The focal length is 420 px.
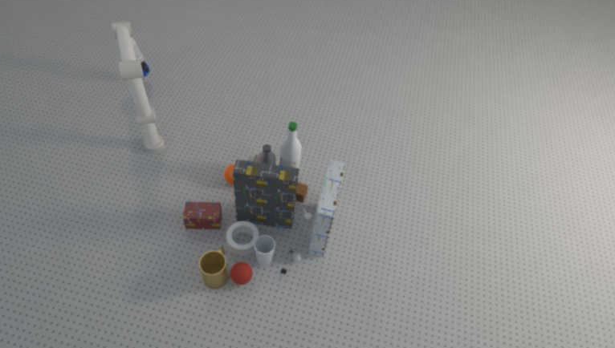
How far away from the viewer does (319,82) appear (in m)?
2.044

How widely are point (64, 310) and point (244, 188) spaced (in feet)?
2.174

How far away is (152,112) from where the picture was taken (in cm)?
155.1

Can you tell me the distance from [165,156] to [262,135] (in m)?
0.407

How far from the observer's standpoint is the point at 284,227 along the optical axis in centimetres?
152.8

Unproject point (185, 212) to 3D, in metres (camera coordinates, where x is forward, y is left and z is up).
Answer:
(1.453, 0.421, -0.132)

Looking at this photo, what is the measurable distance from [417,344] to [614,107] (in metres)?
1.686

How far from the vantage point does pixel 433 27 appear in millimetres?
2429

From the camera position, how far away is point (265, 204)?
56.12 inches

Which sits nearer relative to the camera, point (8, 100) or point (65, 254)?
point (65, 254)

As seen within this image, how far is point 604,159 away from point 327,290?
1.429 metres

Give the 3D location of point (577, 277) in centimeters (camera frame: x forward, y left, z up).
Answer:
(152.3, -96.8, -37.0)

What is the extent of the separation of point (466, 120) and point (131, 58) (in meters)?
1.453

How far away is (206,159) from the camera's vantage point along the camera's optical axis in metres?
1.696

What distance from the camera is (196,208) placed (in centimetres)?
146.4

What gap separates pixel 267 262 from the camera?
142.6 cm

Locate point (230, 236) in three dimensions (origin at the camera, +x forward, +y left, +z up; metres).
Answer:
(1.439, 0.266, -0.216)

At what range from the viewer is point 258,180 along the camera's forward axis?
1.319 meters

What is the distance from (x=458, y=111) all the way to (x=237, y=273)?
4.273 ft

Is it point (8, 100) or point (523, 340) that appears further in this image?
point (8, 100)
